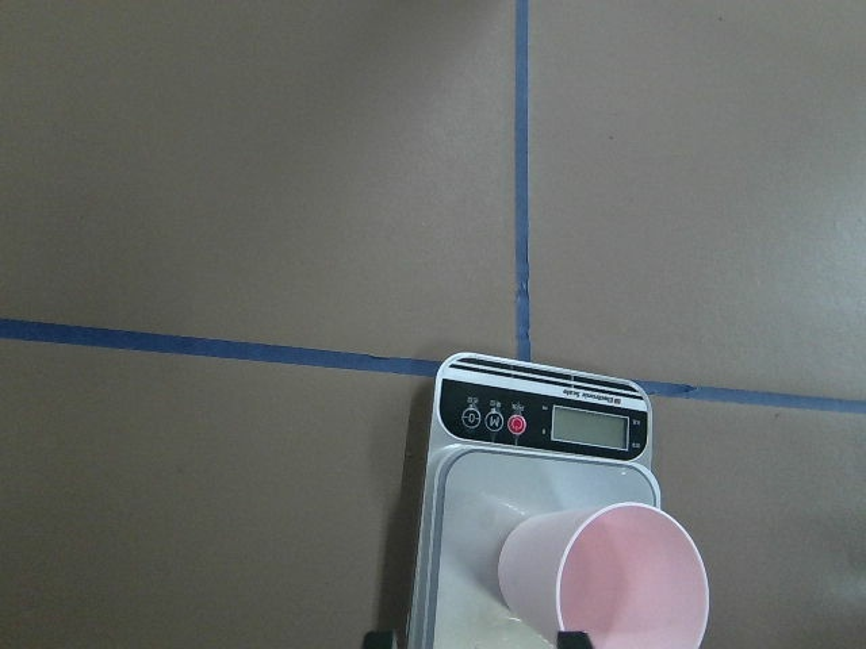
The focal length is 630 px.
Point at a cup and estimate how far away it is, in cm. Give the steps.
Pixel: (614, 573)
Edge pixels: (499, 575), (705, 575)
Apparent span = 705 - 499 = 206 px
Physical span ≈ 9.8 cm
Depth = focal length * physical span / apparent span = 630 * 9.8 / 206 = 30.0 cm
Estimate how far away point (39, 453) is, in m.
0.312
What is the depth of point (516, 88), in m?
0.450
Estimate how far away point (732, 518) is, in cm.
43.5
